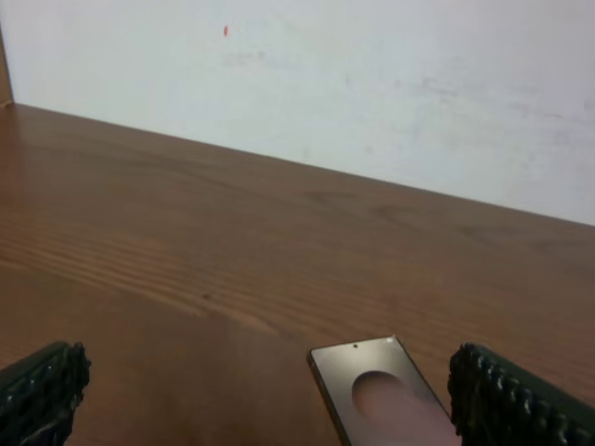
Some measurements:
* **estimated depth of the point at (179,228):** 0.417 m
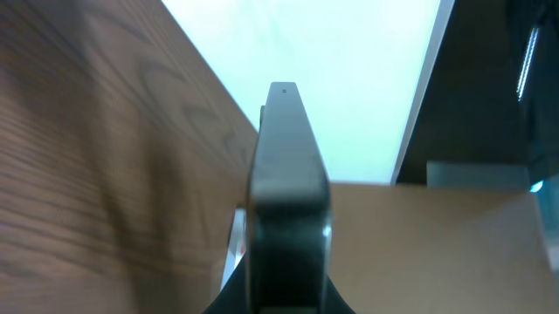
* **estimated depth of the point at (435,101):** 0.636 m
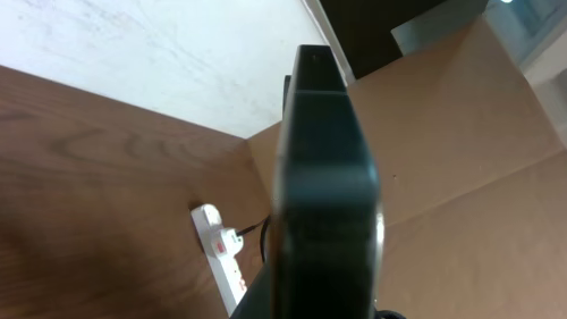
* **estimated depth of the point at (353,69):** 1.024 m
